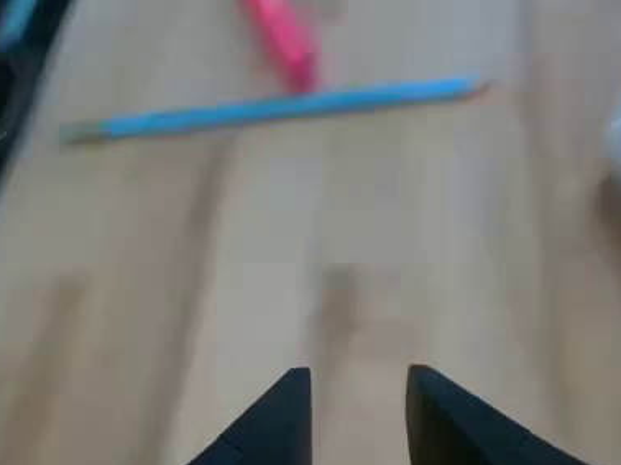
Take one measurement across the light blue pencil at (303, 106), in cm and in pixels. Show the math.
True size ≈ 18.5 cm
Edge pixels: (62, 135), (483, 85)
Size in pixels = √((483 - 62)² + (135 - 85)²) = 424 px
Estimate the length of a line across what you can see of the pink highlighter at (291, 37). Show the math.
True size ≈ 1.9 cm
Edge pixels: (269, 49), (307, 30)
Size in pixels = √((307 - 269)² + (49 - 30)²) = 42 px
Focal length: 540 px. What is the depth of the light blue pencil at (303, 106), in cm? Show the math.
Depth = focal length · true size / size in pixels = 540 · 18.5 / 424 = 23.6 cm
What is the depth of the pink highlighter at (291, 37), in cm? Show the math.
Depth = focal length · true size / size in pixels = 540 · 1.9 / 42 = 24.4 cm
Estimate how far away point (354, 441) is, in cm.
17.8
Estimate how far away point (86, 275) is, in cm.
20.4
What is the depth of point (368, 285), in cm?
19.9
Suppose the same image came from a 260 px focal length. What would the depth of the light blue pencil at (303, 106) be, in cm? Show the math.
Depth = focal length · true size / size in pixels = 260 · 18.5 / 424 = 11.3 cm
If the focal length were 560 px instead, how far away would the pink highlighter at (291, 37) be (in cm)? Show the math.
Depth = focal length · true size / size in pixels = 560 · 1.9 / 42 = 25.3 cm
